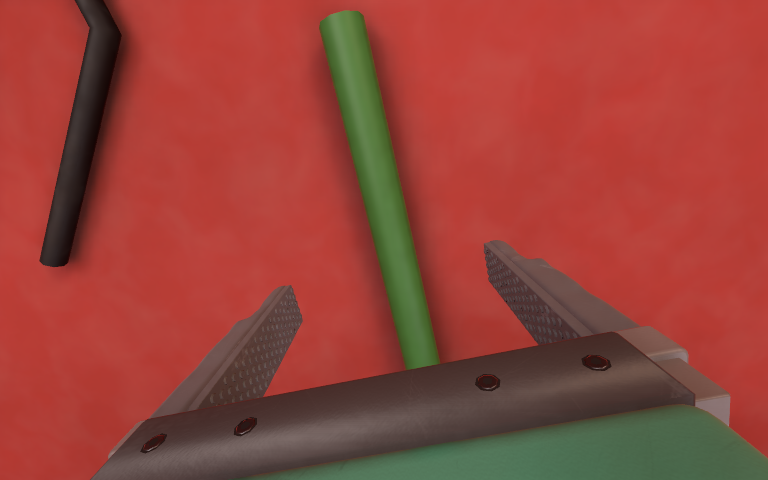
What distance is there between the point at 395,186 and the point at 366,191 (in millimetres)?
25

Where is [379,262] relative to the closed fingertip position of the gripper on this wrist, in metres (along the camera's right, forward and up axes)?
(-0.007, 0.110, 0.004)

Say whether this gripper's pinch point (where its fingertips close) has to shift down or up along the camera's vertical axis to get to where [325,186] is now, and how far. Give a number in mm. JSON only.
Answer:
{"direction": "up", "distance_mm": 75}

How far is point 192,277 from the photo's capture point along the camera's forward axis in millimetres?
326

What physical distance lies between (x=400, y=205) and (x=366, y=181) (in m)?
0.035

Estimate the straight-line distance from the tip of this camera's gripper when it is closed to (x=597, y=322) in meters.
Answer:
0.111

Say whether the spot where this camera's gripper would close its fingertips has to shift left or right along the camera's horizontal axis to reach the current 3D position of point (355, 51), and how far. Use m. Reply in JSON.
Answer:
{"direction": "left", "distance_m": 0.024}

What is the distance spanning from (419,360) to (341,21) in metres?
0.291

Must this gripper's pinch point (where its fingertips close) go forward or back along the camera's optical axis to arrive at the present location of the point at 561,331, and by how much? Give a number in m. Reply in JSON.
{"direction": "back", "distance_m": 0.086}

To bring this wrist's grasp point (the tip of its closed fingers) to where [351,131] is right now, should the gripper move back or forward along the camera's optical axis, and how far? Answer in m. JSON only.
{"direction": "forward", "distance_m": 0.073}

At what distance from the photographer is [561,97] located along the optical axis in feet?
0.901

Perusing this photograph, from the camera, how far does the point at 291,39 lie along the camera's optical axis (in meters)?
0.267

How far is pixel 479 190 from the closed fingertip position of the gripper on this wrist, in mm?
158

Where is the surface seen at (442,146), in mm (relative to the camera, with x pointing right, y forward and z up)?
(52, 287, 84)

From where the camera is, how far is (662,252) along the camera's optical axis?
0.309m

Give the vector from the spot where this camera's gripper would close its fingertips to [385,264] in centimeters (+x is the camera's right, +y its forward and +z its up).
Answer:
(-0.2, 10.2, 0.3)

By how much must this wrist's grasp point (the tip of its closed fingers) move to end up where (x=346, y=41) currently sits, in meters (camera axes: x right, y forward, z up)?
(-0.031, 0.052, 0.171)

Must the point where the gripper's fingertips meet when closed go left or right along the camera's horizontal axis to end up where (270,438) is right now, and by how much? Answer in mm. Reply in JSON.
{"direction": "left", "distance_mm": 25}

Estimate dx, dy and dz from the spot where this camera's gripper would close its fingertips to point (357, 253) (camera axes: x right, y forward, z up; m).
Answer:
(-0.029, 0.131, 0.011)

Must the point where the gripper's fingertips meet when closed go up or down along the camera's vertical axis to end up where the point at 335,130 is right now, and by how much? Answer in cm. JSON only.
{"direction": "up", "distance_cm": 12.2}
